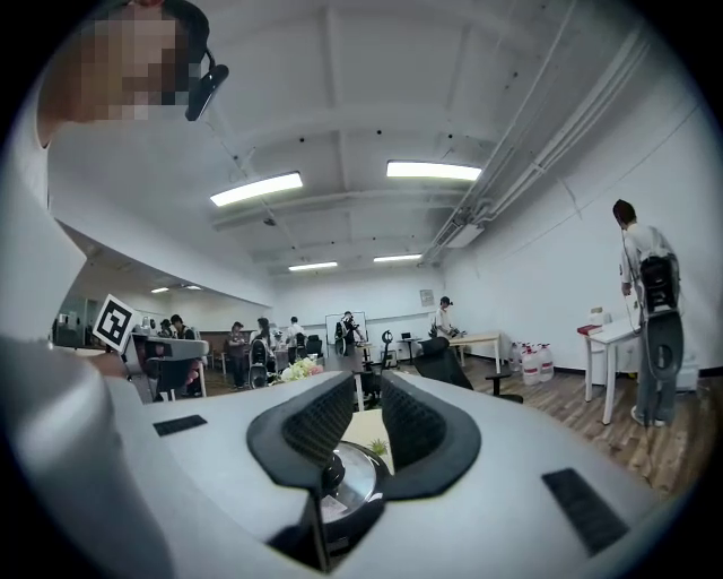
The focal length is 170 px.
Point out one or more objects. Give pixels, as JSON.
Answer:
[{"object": "lid", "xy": [346, 480]}]

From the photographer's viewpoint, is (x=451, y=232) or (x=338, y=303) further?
(x=338, y=303)

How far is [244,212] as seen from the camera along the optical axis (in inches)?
109.93

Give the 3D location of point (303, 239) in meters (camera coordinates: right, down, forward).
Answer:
(-1.553, -1.308, 4.188)

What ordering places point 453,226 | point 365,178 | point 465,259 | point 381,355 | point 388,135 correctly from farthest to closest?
1. point 381,355
2. point 465,259
3. point 453,226
4. point 365,178
5. point 388,135

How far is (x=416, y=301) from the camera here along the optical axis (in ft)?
18.597

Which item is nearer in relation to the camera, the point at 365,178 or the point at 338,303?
the point at 365,178

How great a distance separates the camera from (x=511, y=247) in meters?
2.685

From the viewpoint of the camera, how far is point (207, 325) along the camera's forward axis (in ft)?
16.289

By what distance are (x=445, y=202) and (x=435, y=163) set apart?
1734 millimetres

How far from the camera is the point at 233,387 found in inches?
128.13

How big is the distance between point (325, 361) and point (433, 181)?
3760mm

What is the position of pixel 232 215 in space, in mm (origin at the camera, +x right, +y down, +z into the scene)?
(-2661, -1506, 2796)

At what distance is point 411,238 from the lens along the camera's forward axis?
4.639 metres

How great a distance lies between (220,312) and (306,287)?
3.425 metres

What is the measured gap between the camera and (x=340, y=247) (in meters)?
4.754

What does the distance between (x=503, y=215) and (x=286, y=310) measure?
6.483 metres

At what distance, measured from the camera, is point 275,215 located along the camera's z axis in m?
2.994
